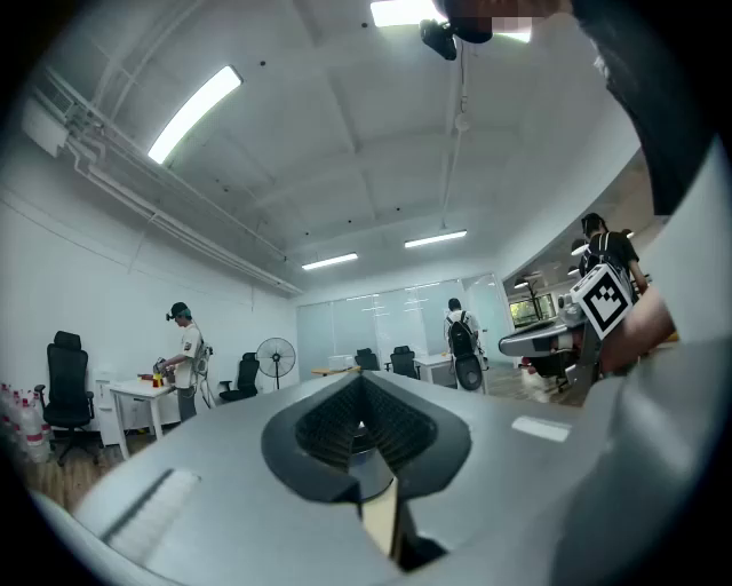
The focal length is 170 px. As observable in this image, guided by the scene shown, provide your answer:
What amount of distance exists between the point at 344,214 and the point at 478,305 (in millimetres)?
3964

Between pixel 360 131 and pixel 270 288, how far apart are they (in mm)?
4055

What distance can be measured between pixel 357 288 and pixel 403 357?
2154 millimetres

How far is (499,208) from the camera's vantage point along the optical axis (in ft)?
10.99

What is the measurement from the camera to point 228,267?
3080mm

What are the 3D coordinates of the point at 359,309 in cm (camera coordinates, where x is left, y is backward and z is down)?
(5.2, -448.0, 49.2)

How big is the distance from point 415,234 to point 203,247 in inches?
182.89

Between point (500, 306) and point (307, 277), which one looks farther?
point (307, 277)

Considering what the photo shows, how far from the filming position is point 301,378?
166.57 inches

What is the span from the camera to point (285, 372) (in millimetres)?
3264

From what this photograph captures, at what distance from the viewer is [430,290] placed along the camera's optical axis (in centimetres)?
424.5

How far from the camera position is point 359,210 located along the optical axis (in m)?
3.54

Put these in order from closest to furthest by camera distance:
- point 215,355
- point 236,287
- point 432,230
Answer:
point 215,355, point 236,287, point 432,230

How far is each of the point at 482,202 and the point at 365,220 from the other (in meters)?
2.87

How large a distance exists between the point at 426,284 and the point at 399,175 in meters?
2.66

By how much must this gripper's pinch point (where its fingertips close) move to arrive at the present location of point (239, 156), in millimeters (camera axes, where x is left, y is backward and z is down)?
(1870, -1778, -2114)

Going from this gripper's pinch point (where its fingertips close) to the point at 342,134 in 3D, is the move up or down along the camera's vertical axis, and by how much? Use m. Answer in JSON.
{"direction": "up", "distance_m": 2.269}

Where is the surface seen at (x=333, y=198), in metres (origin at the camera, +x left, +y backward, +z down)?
(0.560, -3.156, -1.836)

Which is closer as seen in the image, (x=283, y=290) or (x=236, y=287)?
(x=236, y=287)

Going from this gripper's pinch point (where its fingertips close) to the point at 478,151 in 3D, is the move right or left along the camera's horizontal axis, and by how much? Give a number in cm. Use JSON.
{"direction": "right", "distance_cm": 205.7}

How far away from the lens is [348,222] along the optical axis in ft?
12.75

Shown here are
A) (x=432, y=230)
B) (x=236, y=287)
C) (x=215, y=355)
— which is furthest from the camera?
(x=432, y=230)

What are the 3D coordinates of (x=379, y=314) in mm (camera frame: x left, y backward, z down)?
(-444, -4327, 594)

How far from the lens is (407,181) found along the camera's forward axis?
2.92 meters

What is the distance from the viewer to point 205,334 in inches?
91.32

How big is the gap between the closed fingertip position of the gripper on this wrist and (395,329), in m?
4.20

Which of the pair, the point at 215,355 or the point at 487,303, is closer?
the point at 215,355
